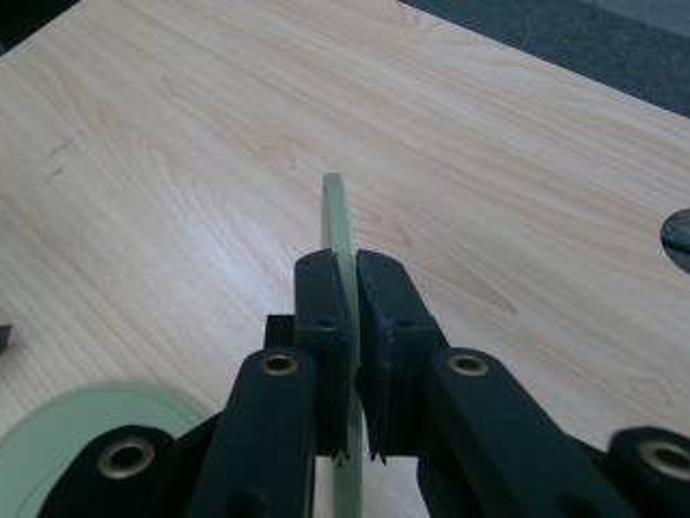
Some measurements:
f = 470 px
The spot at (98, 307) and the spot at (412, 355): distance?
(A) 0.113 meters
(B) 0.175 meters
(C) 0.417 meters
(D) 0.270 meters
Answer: D
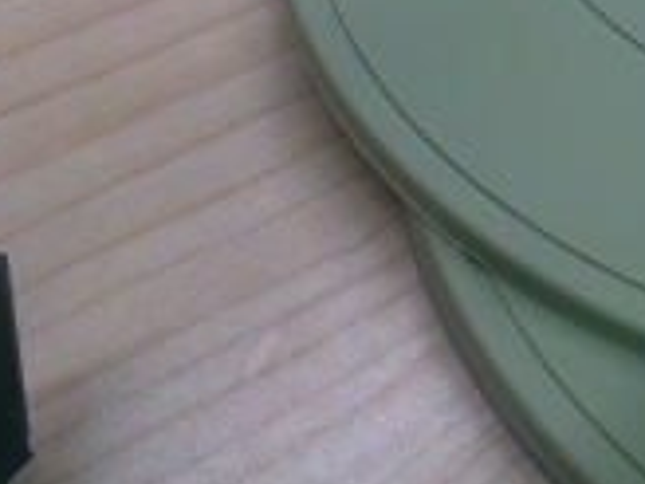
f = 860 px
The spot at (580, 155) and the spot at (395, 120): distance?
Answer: 0.024 meters
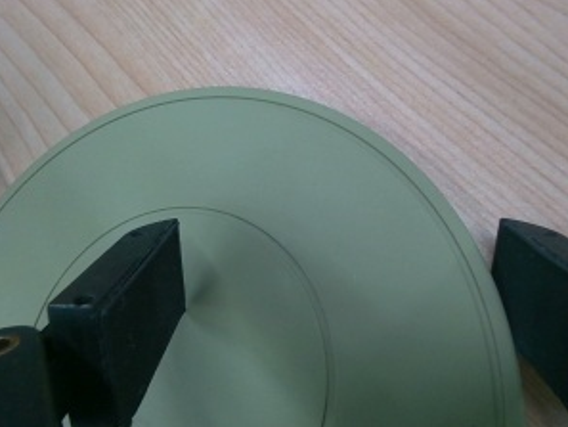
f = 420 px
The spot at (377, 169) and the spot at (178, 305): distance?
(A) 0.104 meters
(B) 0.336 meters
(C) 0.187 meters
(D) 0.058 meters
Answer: D
